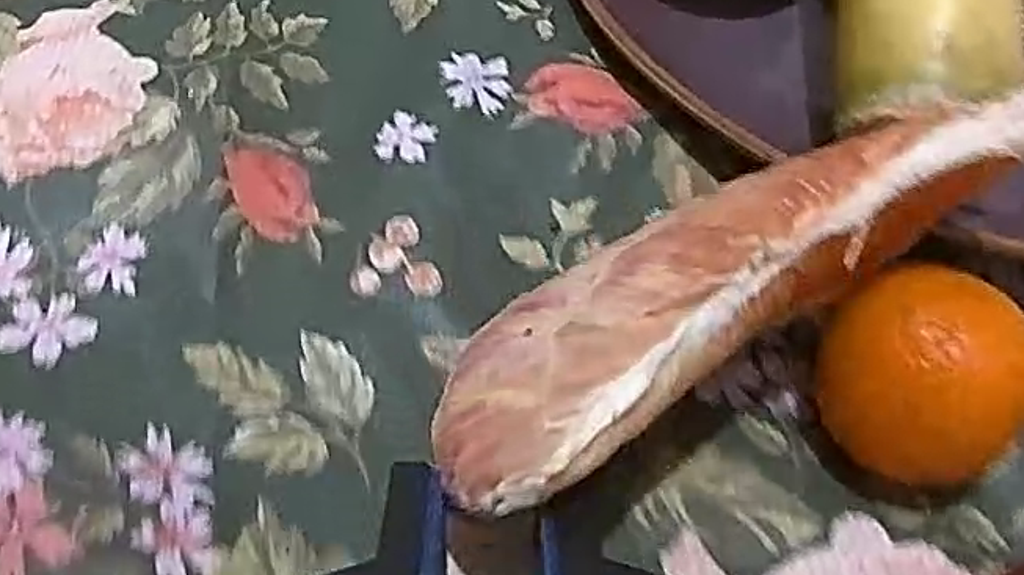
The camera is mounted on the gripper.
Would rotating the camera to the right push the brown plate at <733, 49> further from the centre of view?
no
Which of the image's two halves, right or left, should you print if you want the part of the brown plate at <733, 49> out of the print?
left
